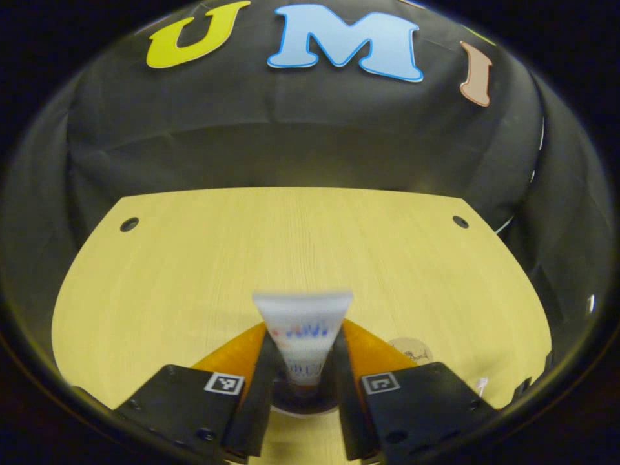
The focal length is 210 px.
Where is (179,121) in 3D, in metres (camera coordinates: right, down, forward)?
(-0.371, -0.366, 0.414)

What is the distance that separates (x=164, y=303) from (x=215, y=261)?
12.8cm

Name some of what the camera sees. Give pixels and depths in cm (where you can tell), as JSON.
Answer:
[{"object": "blurred toothpaste tube", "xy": [302, 330], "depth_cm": 10.7}, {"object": "cup", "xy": [306, 402]}]

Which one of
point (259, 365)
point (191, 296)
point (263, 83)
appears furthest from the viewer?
point (263, 83)

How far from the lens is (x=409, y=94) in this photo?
364 millimetres

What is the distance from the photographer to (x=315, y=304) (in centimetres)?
11.0

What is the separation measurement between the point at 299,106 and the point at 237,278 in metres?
0.486

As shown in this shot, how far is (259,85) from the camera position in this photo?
15.34 inches

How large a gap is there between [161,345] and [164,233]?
0.883 feet

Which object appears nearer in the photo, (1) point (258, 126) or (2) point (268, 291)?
(2) point (268, 291)

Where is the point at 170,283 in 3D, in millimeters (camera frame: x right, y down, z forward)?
(-239, 98, 280)

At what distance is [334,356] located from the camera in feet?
0.306

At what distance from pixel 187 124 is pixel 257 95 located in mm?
218

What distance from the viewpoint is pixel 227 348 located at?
0.095 m

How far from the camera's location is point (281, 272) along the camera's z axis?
337 millimetres

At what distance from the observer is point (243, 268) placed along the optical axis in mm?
332

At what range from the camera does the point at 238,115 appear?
1.445ft
